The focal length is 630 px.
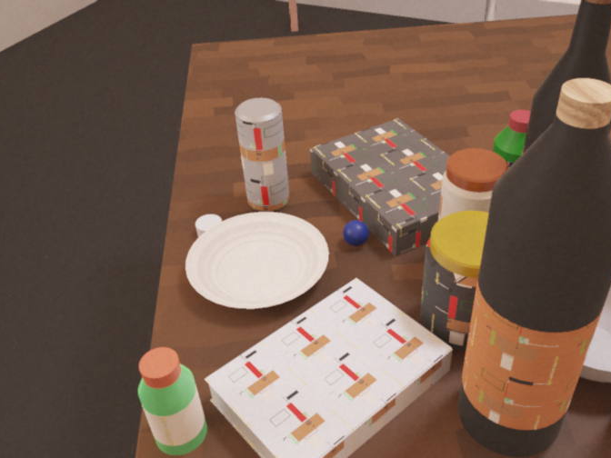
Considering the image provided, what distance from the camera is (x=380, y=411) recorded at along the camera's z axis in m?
0.528

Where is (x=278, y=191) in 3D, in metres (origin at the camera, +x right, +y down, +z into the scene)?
(-0.033, -0.046, 0.772)

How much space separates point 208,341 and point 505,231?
346 mm

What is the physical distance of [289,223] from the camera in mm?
741

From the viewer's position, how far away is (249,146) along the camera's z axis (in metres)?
0.729

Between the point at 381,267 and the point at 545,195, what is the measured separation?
0.341m

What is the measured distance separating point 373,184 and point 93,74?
7.335ft

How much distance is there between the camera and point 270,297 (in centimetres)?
66.4

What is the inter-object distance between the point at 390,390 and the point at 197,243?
29.1 centimetres

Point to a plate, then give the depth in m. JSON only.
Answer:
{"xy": [256, 260], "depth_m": 0.717}

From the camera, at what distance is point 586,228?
1.203 ft

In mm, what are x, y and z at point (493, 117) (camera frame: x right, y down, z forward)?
(281, -167, 937)

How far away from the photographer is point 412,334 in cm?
58.3

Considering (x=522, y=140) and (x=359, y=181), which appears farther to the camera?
(x=359, y=181)

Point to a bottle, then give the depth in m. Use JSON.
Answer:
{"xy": [171, 403], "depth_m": 0.497}

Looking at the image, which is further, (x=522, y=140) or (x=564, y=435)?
(x=522, y=140)

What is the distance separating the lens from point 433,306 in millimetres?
588

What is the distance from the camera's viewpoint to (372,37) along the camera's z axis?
3.883ft

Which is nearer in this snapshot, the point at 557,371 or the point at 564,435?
the point at 557,371
